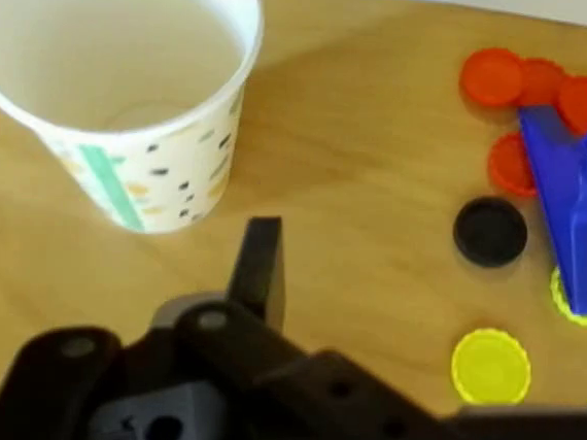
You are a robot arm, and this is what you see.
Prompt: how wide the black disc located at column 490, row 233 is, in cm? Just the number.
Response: 3.2

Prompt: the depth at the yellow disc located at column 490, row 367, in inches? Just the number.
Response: 11.7

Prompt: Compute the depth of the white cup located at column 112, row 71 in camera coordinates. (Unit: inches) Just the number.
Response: 11.6

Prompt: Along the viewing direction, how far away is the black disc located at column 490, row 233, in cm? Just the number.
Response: 32.1

